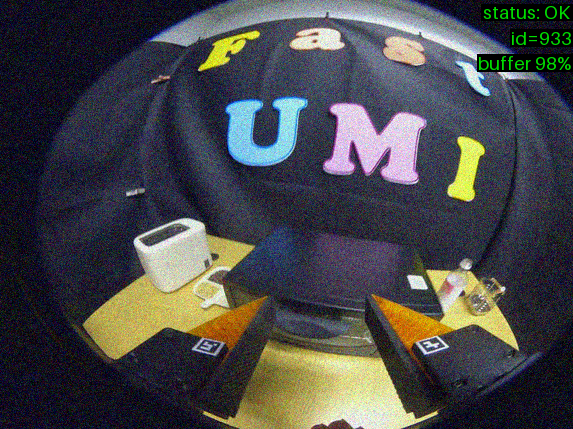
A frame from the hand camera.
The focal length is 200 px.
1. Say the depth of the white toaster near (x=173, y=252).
41.6 centimeters.
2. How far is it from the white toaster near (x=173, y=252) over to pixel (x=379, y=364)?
52.7 centimeters.
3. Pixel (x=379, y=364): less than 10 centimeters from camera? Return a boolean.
False
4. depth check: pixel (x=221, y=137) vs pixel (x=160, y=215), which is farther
Pixel (x=160, y=215).
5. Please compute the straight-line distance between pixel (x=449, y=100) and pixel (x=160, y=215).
154.9 centimeters.
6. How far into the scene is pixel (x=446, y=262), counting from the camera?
67.4 centimeters.
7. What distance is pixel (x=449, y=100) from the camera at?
46.4 centimeters.
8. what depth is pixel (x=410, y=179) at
62.5 centimeters.
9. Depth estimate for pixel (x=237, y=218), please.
82.8 centimeters.
